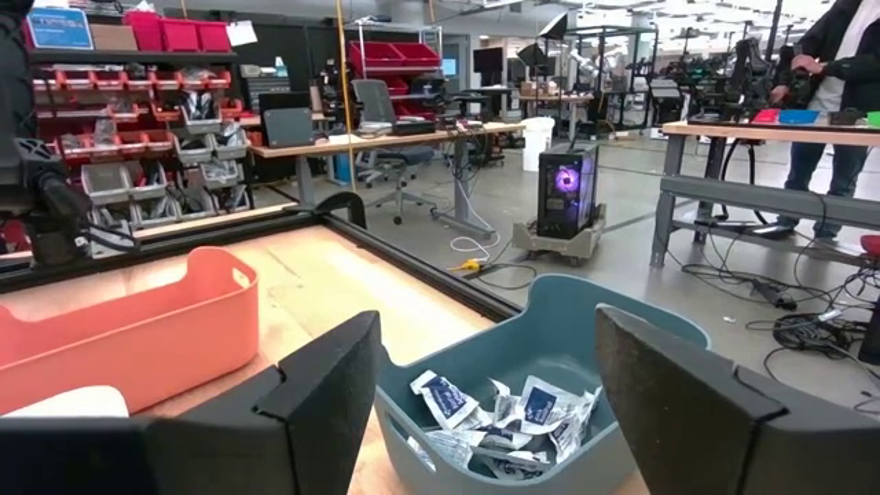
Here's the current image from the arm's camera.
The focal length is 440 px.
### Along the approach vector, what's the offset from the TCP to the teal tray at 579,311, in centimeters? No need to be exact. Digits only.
23

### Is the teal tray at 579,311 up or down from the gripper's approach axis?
down

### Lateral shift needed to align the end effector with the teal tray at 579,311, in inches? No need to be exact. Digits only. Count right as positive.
4

